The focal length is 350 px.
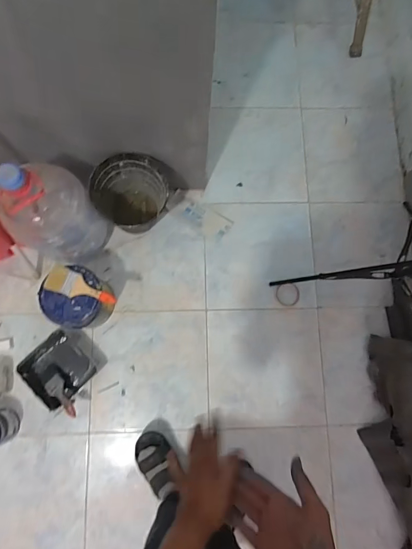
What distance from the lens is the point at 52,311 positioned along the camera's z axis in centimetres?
103.1

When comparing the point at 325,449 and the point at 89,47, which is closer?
the point at 89,47

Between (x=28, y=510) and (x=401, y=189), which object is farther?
(x=401, y=189)

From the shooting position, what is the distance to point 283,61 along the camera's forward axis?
1.449m

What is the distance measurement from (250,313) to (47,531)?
3.093 feet

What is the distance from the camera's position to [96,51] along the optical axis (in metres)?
0.817

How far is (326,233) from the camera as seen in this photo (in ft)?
4.297

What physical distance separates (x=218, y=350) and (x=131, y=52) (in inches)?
36.00

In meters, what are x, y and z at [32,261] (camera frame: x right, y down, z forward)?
(-0.611, -0.045, 1.222)

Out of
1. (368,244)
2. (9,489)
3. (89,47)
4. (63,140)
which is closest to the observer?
(89,47)

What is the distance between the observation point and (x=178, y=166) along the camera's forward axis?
1.128 meters

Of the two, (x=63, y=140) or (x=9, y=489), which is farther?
(x=9, y=489)

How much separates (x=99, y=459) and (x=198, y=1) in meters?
1.333

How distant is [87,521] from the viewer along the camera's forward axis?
108.9 centimetres

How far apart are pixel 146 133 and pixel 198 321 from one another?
63.1 centimetres

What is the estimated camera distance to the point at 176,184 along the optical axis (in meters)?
1.292

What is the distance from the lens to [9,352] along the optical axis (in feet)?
3.874

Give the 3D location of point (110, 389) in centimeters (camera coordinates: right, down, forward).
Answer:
(-32.4, 39.1, 117.6)

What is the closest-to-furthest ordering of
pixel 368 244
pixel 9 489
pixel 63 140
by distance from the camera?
pixel 63 140 → pixel 9 489 → pixel 368 244

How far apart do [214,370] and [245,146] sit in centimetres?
85.5

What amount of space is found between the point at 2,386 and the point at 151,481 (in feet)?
1.925

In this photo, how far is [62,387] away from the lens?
1116mm

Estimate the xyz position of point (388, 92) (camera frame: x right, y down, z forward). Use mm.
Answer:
(727, -723, 1388)
